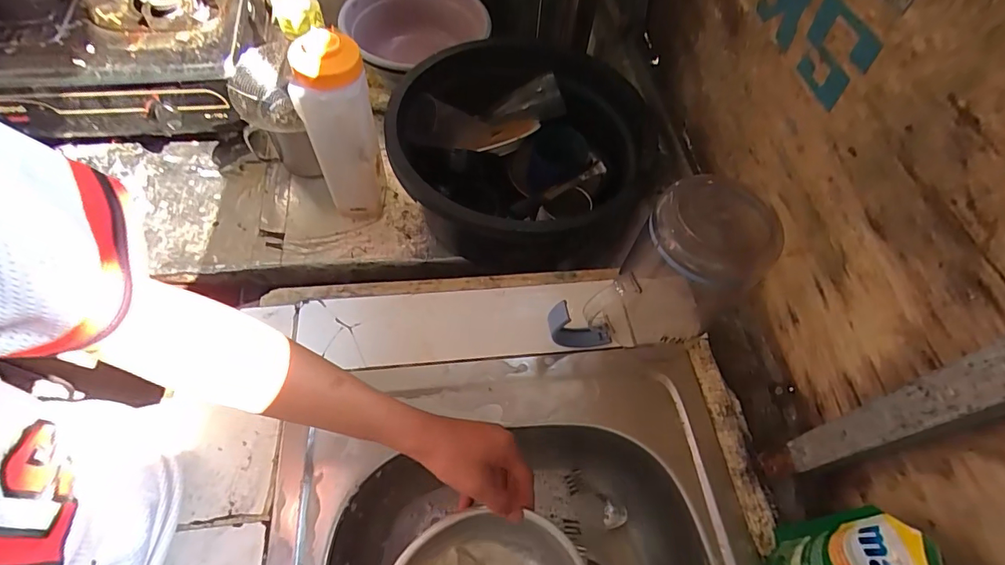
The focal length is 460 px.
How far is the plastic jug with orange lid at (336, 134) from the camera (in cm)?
74.0
